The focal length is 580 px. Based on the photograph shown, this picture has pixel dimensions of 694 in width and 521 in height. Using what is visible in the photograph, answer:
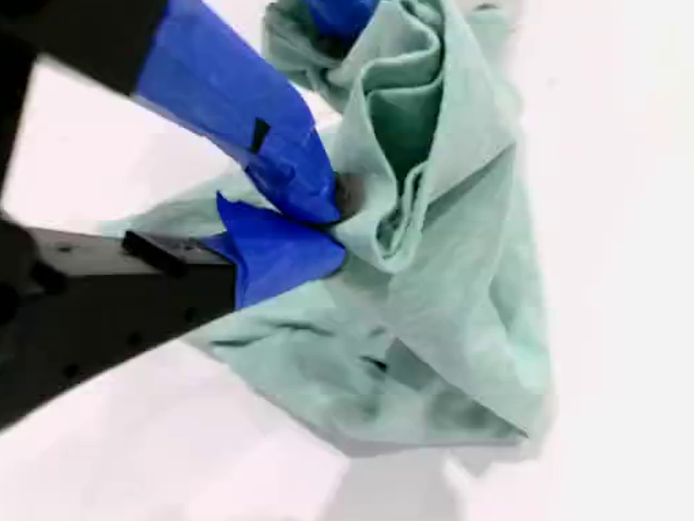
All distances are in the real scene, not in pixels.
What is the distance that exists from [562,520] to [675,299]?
0.077 meters

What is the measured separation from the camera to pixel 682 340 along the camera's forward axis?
0.164 metres

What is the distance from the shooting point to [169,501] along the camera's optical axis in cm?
23.8

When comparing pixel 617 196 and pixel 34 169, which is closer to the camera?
pixel 617 196

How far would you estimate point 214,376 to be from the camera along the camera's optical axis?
249 mm

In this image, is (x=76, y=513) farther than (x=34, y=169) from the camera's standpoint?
No

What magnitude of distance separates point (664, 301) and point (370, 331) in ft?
0.310

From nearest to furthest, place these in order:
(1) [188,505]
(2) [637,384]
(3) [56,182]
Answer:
(2) [637,384], (1) [188,505], (3) [56,182]

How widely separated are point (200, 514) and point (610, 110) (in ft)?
0.721

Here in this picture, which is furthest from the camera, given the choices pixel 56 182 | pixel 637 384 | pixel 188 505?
pixel 56 182

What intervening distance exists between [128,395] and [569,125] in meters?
0.220

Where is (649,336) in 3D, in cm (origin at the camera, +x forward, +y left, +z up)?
(16.9, -9.0, -2.5)

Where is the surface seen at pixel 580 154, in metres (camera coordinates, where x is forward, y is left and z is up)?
(0.199, -0.082, 0.041)

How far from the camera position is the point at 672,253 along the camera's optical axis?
173 millimetres

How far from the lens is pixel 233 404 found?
0.239 metres

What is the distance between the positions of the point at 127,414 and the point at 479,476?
0.522ft

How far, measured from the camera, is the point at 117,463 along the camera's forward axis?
0.848 ft

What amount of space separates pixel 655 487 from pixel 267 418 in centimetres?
13.4

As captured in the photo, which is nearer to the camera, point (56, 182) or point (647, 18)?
point (647, 18)

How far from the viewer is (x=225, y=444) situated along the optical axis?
23.4cm

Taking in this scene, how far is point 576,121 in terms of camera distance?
205 mm

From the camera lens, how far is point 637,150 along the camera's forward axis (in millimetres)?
190

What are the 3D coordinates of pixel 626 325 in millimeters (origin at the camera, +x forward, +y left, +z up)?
(173, -85, -22)
